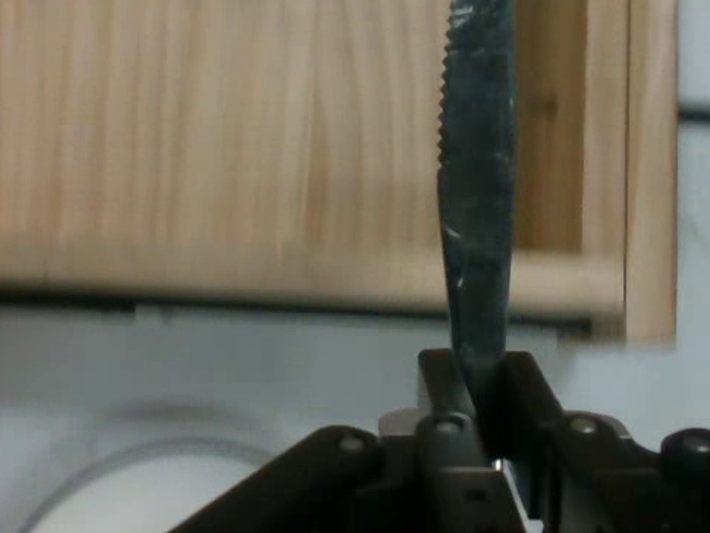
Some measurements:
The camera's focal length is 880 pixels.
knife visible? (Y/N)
Y
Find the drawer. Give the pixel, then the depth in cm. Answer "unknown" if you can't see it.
(231,272), 32.7 centimetres
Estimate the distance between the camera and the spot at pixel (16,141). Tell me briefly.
Looks like 41.3 centimetres.
